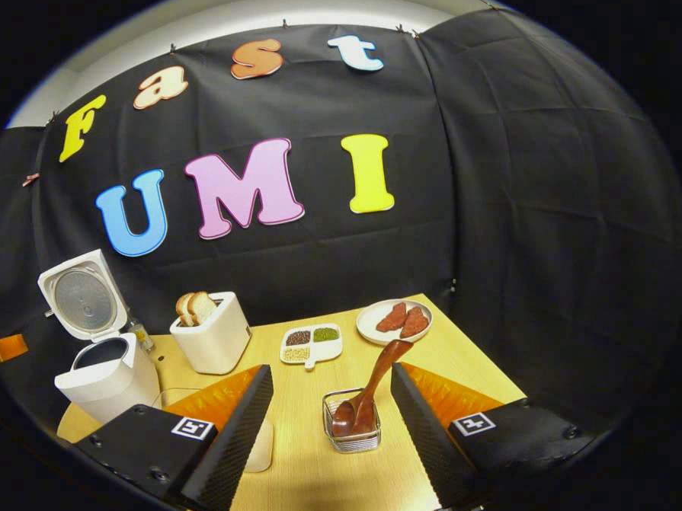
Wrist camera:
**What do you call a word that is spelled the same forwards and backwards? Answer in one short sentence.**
It is called a palindrome.

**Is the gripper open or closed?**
The gripper is open, with a wide gap between its two jaws.

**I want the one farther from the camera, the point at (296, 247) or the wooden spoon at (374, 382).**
The point at (296, 247)

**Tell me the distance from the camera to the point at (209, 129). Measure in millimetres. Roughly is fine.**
616 millimetres

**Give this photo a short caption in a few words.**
Gripper above a table of kitchen items

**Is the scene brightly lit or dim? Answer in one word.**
Bright

